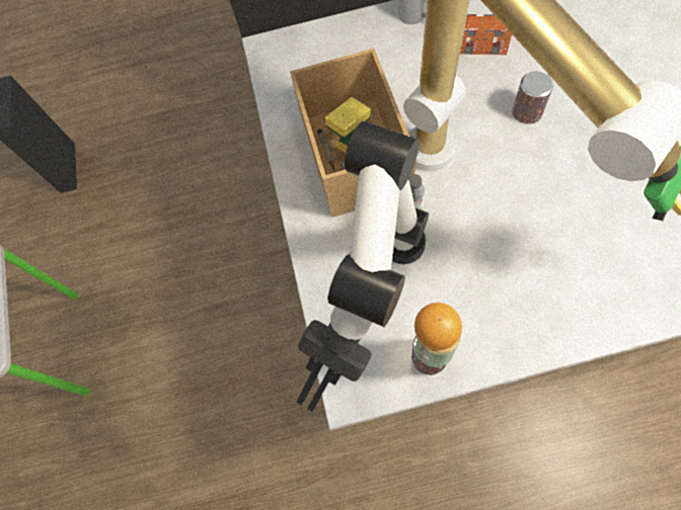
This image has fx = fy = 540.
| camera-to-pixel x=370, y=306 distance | 69 cm. |
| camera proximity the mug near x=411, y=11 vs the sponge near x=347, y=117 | The sponge. |
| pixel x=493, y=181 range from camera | 127 cm. |
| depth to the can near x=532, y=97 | 123 cm. |
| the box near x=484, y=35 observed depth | 136 cm. |
